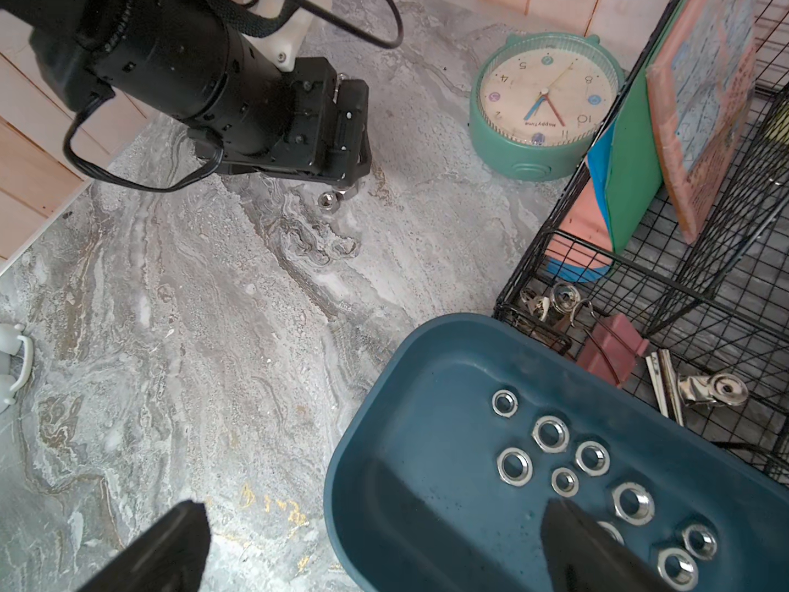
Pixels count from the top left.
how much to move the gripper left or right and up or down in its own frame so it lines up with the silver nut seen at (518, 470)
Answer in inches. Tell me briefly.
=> Move the gripper 3.8 in right and 4.9 in down.
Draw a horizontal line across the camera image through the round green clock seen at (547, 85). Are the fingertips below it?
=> Yes.
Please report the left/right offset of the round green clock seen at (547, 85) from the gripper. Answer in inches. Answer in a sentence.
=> In the left-right direction, the round green clock seen at (547, 85) is displaced from the claw by 5.8 in right.
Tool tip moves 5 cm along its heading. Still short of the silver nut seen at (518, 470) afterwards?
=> yes
